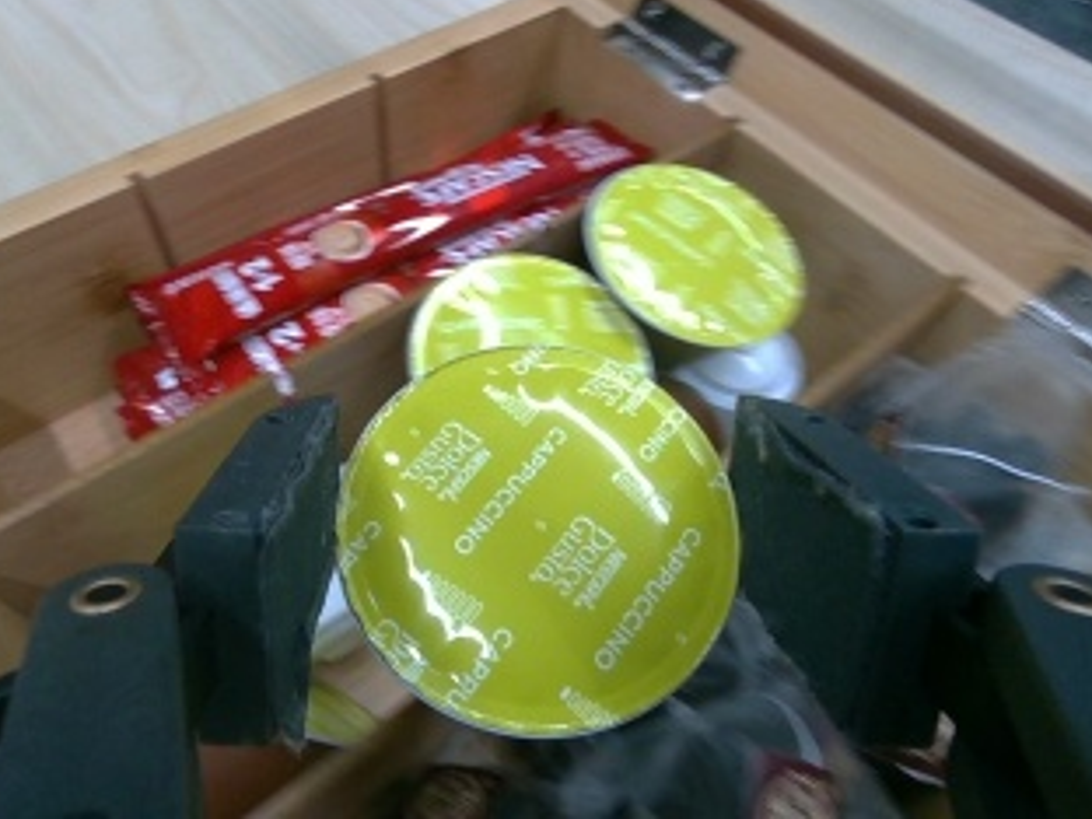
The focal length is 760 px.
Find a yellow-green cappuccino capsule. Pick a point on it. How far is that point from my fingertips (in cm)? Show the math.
Where the fingertips would meet: at (527, 442), depth ≈ 11.2 cm
Yellow-green cappuccino capsule: at (537, 530), depth ≈ 9.1 cm
Ahead = object depth - fingertip depth = 9.1 - 11.2 = -2.1 cm
Right of the fingertips ≈ -0.1 cm
Down from the fingertips ≈ 0.9 cm
Distance = sqrt(ahead^2 + right^2 + down^2) = sqrt((-2.1)^2 + (-0.1)^2 + 0.9^2) = 2.3 cm
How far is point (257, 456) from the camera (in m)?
0.08
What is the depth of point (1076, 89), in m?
0.34
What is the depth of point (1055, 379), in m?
0.15
